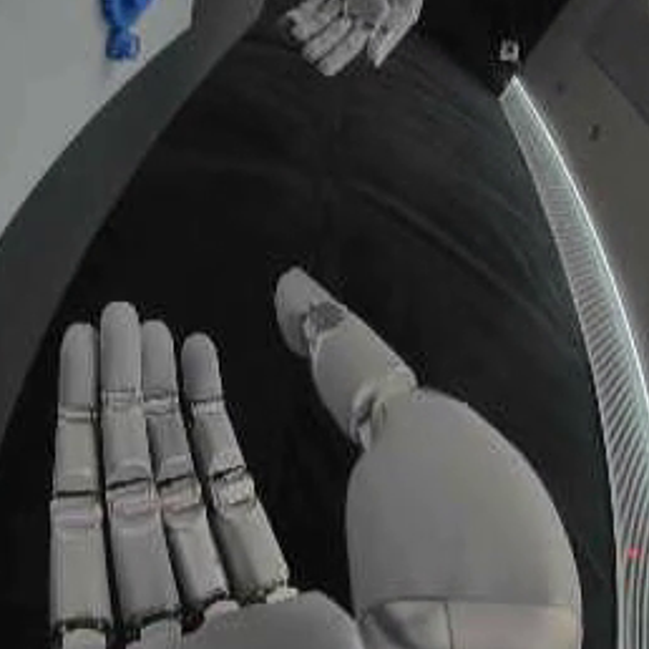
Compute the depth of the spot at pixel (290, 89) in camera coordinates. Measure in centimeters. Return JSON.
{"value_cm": 112.9}
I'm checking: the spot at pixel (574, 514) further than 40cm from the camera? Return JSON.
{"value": true}
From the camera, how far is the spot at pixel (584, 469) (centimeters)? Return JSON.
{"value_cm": 102.7}
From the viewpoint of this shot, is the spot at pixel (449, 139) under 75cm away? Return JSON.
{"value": false}
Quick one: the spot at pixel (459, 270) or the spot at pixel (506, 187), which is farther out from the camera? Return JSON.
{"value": "spot at pixel (506, 187)"}
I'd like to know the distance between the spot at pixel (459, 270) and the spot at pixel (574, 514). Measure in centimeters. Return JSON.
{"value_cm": 78.4}
